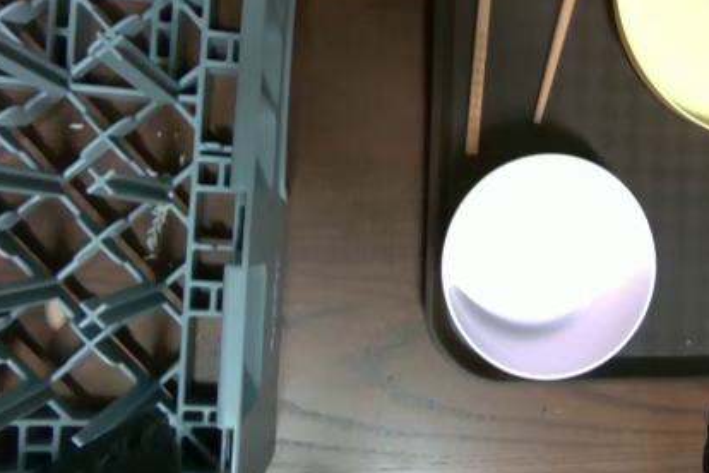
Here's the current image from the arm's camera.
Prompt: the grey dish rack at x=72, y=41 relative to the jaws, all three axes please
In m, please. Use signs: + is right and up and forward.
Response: [-0.182, 0.040, 0.224]

